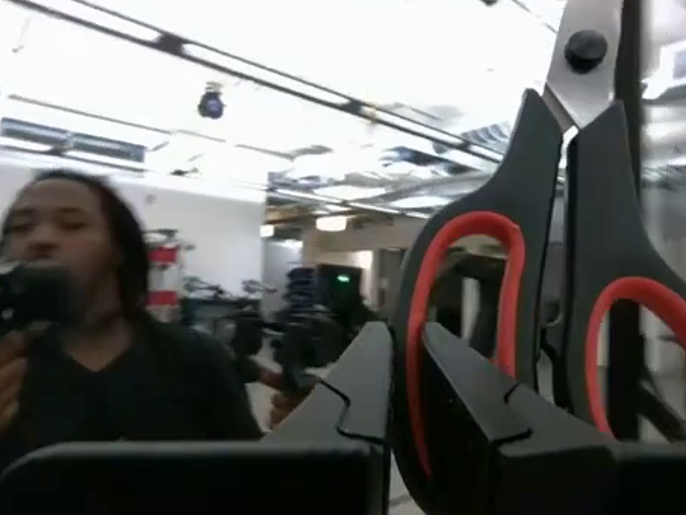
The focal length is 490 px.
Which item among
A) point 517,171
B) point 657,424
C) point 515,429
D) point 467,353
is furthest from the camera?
point 657,424

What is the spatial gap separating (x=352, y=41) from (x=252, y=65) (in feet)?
2.52

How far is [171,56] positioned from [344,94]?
1.30 m

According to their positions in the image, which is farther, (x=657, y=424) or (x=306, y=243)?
(x=306, y=243)

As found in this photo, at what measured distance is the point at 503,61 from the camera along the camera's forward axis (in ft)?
11.28

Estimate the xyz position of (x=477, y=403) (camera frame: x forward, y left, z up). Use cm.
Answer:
(6.7, -1.9, -2.0)

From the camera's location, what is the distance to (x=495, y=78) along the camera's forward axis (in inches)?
141.97

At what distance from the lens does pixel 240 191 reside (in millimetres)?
4642

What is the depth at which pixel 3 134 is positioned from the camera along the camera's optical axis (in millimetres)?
3564

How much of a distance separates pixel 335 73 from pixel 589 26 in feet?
12.41

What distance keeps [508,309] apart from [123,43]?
12.301ft

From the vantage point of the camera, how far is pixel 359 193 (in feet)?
15.35

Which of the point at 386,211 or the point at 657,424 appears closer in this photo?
the point at 657,424

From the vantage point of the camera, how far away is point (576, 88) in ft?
0.37

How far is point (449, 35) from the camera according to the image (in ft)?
10.71

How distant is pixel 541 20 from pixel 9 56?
3.50 m

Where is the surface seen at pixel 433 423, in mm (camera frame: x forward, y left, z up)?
(82, -15, -28)

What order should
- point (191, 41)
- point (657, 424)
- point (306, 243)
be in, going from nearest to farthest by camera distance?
point (657, 424) → point (191, 41) → point (306, 243)

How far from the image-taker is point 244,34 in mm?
3309

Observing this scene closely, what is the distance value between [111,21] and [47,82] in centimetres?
83.9

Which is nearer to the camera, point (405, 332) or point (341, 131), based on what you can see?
point (405, 332)

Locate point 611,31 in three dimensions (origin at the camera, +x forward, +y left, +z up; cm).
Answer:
(11.6, -6.5, 5.5)

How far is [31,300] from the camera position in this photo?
378 millimetres
